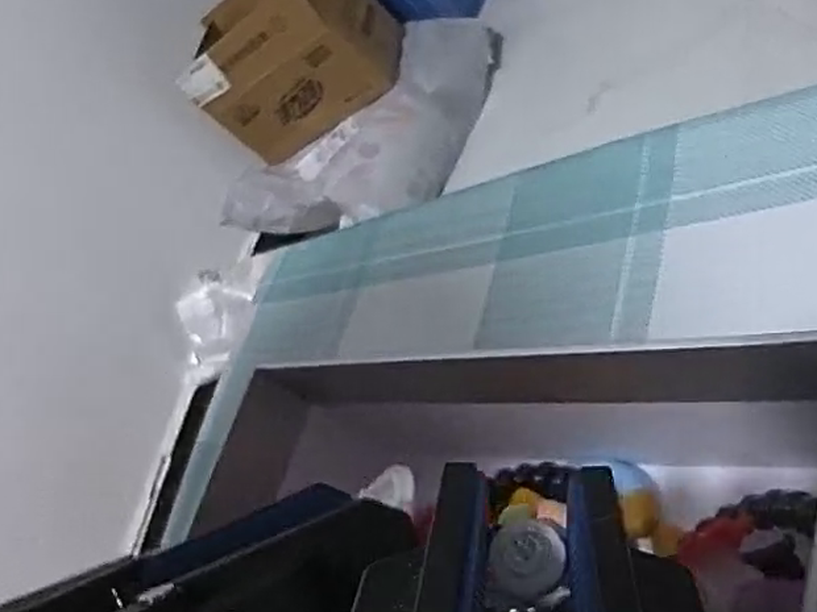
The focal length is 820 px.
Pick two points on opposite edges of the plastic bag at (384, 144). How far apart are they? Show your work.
Physical size: about 43.4 cm
Edges: (286, 232), (497, 44)
Size in pixels = sqrt((497 - 286)^2 + (232 - 44)^2) = 283 px
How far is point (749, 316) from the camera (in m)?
0.22
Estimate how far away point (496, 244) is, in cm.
30.7
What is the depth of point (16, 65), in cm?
95.7
